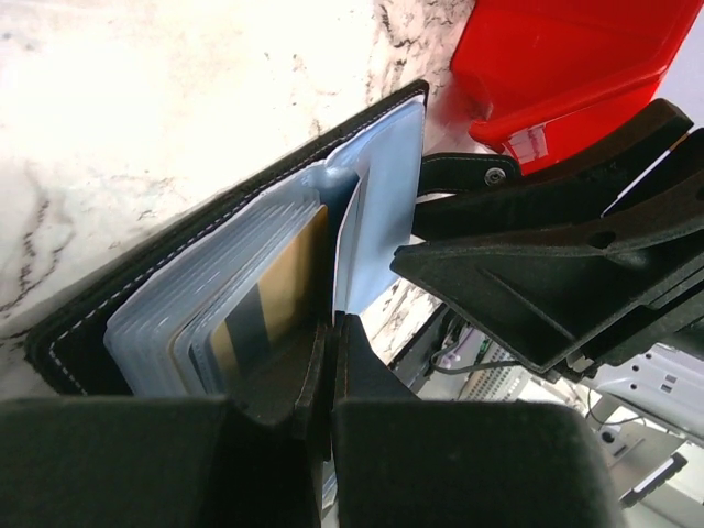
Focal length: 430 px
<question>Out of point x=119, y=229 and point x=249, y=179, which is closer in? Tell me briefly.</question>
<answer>Out of point x=119, y=229 and point x=249, y=179, closest to the camera is point x=119, y=229.</answer>
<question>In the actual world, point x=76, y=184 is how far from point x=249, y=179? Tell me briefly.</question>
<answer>A string stretched from point x=76, y=184 to point x=249, y=179 would measure 4.4 cm.</answer>
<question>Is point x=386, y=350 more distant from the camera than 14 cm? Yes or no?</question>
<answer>yes</answer>
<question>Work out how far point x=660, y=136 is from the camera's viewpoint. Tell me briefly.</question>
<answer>Looking through the camera, point x=660, y=136 is about 17.2 cm away.</answer>
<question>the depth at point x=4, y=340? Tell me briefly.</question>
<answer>The range from the camera to point x=4, y=340 is 8.0 cm.</answer>
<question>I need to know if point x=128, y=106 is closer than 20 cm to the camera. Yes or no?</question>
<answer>yes</answer>
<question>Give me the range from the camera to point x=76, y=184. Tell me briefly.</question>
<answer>From where the picture was taken, point x=76, y=184 is about 7.8 cm away.</answer>
